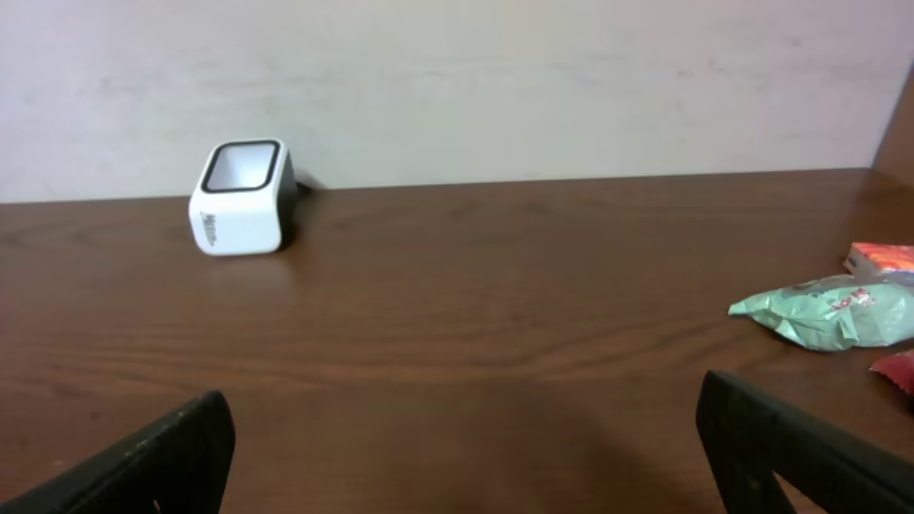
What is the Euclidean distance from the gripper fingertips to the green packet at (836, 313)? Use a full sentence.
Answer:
The distance from the fingertips to the green packet at (836, 313) is 335 mm.
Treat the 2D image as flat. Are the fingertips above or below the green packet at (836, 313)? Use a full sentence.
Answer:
The fingertips appear below the green packet at (836, 313) in the 2D image.
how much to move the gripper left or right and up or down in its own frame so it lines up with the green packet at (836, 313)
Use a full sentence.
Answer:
It's 257 mm to the right and 93 mm down in the gripper's frame.
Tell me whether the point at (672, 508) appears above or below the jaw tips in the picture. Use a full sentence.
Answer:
The point at (672, 508) appears below the jaw tips in the picture.
